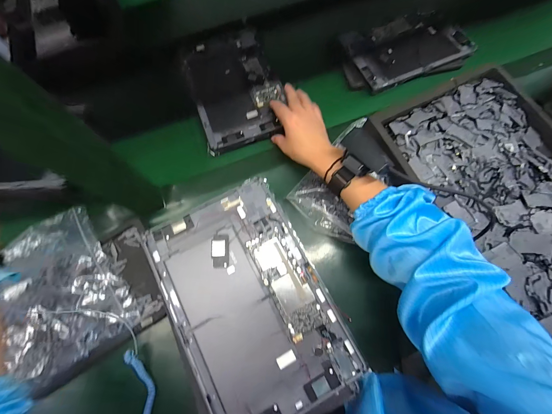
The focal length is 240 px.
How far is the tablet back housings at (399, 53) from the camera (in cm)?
50.8
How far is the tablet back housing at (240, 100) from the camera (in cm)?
47.1
